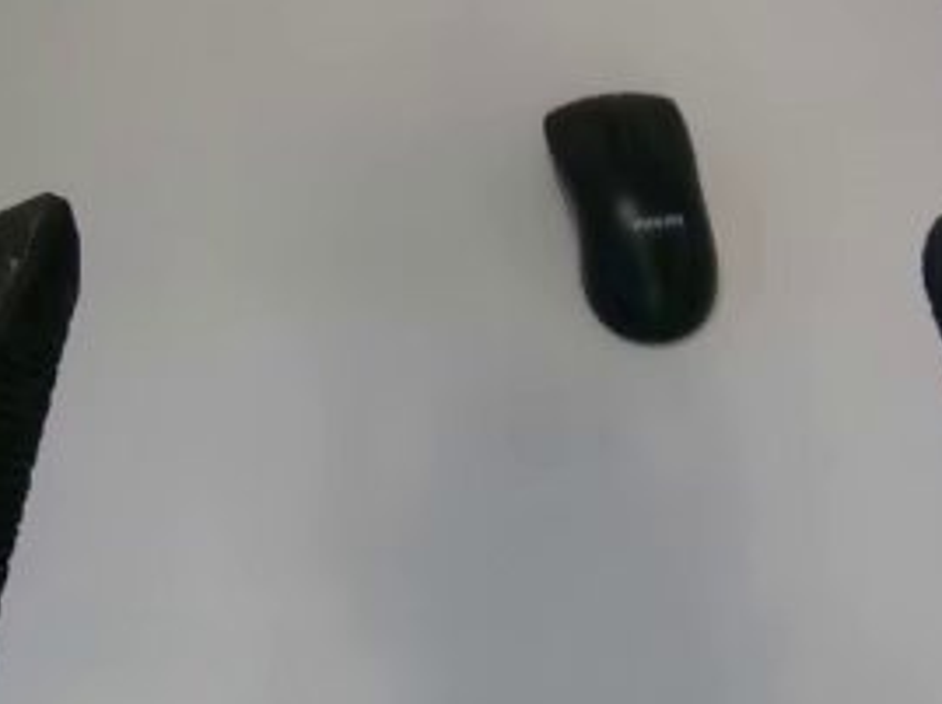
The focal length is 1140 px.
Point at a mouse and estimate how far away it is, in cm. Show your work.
Position in the image: (621, 145)
Edge pixels: (608, 97), (669, 341)
Apparent size = √((669 - 608)² + (341 - 97)²) = 252 px
Actual size ≈ 10.6 cm
Depth = focal length × actual size / apparent size = 1140 × 10.6 / 252 = 48.0 cm
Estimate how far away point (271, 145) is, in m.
0.495
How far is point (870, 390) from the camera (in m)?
0.446
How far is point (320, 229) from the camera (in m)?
0.477
